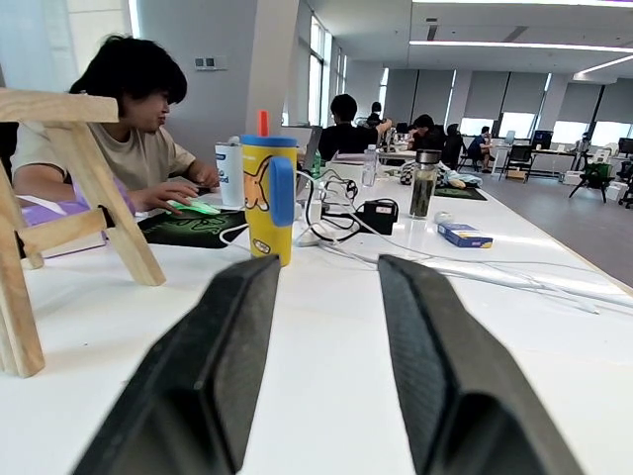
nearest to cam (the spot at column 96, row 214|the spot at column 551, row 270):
the spot at column 96, row 214
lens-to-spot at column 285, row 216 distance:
428 mm
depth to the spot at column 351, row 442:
227 mm
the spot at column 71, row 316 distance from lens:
353 mm
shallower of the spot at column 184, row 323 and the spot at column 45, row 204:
the spot at column 184, row 323
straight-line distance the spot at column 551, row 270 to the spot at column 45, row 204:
910 mm
